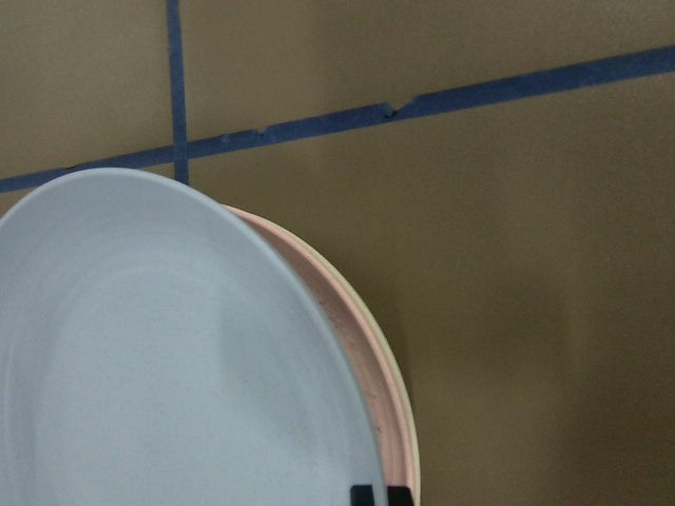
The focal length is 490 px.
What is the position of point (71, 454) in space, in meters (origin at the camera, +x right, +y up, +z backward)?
(-0.119, -0.091, -0.217)

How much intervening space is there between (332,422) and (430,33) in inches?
6.84

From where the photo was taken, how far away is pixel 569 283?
0.198 m

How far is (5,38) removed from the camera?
1.161 ft

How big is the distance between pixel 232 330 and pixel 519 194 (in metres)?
0.130

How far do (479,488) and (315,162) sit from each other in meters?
0.169

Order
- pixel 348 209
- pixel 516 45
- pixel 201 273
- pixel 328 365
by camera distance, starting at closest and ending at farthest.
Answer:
1. pixel 328 365
2. pixel 201 273
3. pixel 516 45
4. pixel 348 209

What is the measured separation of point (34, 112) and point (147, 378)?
9.62 inches

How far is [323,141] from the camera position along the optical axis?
24.4 cm

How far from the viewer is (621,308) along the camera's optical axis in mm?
190

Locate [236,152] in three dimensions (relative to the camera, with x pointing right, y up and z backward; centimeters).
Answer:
(-5.6, 5.4, -26.6)

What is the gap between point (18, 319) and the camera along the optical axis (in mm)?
218

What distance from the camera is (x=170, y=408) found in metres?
0.195

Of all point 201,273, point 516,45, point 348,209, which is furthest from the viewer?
point 348,209

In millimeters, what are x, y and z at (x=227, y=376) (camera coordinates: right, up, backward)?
(-43, -48, -187)

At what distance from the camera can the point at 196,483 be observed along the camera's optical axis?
0.191 metres

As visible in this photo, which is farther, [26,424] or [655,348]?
[26,424]

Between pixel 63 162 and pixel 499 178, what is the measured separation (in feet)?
0.918

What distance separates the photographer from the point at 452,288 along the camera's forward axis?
8.54 inches

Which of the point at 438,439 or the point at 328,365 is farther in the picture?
the point at 438,439

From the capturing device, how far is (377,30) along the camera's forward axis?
0.766ft

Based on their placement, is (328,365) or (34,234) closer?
(328,365)

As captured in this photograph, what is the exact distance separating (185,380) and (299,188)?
10.9 centimetres
